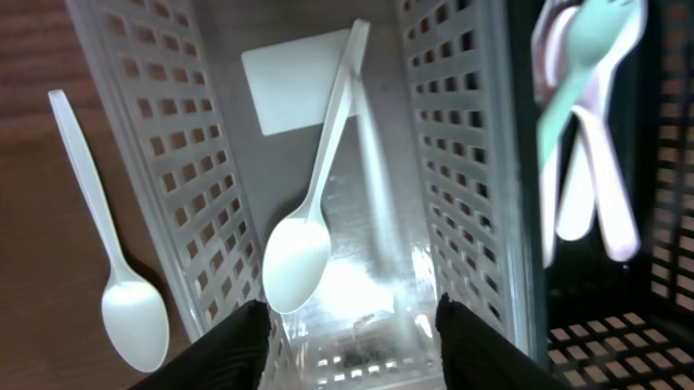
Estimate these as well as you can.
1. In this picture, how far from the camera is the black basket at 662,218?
Roughly 20.5 cm.
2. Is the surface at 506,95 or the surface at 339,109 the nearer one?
Looks like the surface at 506,95.
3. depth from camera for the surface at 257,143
Looks like 19.8 cm.
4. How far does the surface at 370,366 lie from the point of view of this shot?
Maybe 24.1 cm.
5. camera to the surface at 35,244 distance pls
That's 20.6 cm.
